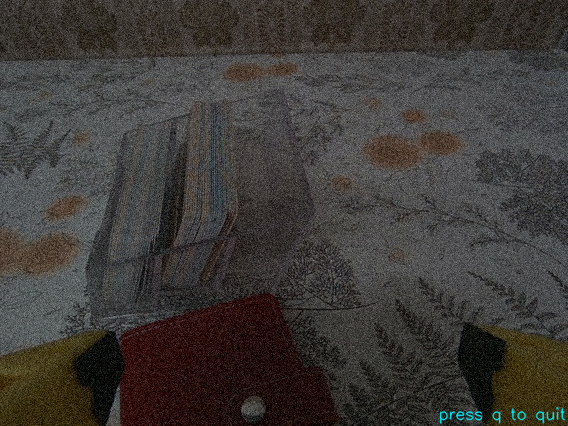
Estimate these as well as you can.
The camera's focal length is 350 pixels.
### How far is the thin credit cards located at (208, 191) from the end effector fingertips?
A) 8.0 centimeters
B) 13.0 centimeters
A)

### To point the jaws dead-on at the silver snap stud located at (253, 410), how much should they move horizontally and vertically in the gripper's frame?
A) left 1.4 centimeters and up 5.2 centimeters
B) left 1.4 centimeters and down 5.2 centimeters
B)

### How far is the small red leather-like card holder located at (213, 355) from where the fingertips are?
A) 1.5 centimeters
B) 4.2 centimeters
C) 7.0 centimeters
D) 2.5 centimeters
C)

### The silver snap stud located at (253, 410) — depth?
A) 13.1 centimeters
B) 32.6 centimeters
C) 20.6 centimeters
A)

